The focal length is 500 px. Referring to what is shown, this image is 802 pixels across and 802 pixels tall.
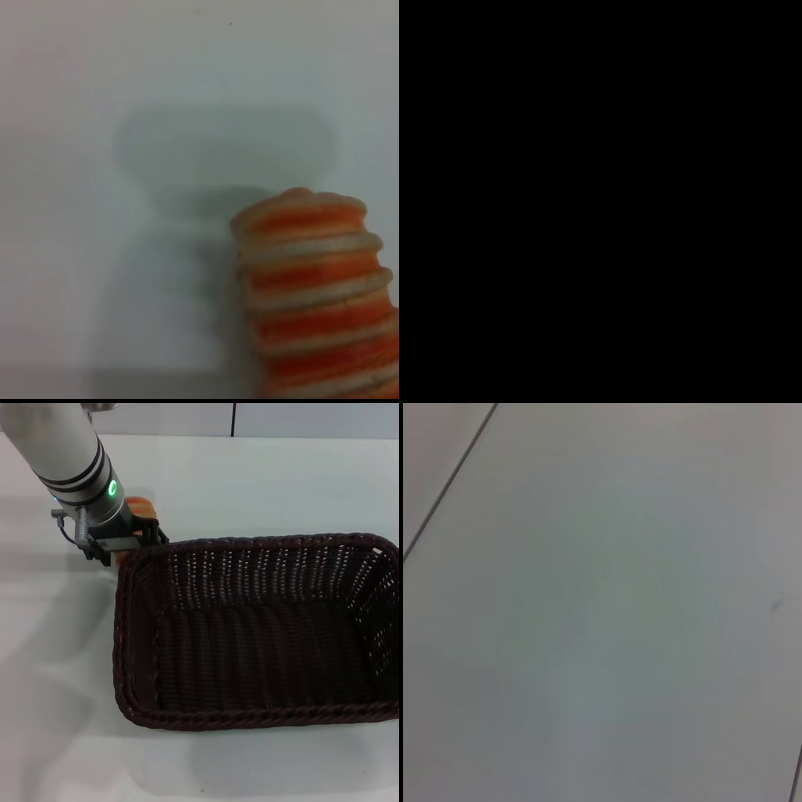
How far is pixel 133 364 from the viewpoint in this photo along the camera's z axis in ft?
0.763

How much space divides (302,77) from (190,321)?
0.138 metres

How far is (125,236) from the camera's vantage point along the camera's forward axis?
0.805 ft

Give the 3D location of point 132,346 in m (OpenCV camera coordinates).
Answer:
(-0.031, 0.068, 0.234)

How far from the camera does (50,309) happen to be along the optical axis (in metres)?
0.236

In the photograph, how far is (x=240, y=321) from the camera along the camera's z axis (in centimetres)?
23.7

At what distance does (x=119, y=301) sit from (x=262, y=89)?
0.425ft

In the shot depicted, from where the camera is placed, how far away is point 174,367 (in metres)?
0.233

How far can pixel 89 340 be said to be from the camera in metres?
0.234

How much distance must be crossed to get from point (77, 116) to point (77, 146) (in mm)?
15

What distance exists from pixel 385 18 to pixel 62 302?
22.4 centimetres

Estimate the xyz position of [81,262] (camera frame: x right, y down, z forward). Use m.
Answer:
(-0.056, 0.030, 0.241)

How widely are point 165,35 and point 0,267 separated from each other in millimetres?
143

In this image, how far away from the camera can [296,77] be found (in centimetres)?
26.7

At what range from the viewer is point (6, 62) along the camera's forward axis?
263 mm

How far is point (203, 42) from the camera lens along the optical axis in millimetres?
270

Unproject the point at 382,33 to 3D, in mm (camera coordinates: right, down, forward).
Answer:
(99, -90, 275)

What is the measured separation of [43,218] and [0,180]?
0.092 ft
